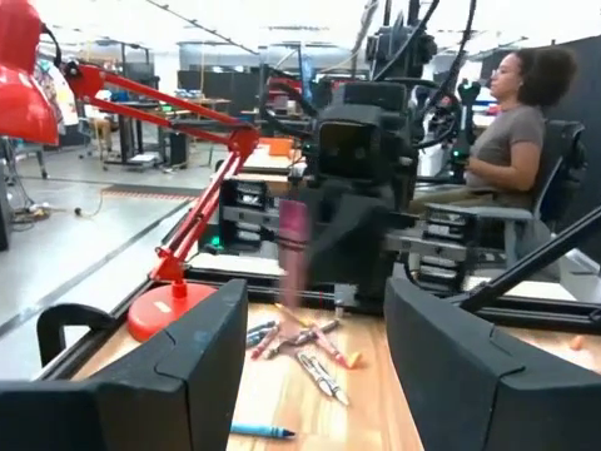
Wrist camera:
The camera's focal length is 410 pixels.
Does the gap between the lens and pixel (207, 158) exceed 10 m? Write 1 for yes and 0 for no.
Answer:
0
Please tell me whether pixel (138, 234) or pixel (226, 373) is farther from the camera.
Answer:
pixel (138, 234)
What's the camera's distance to pixel (162, 107)? I need it in m.
Answer:
0.51 m
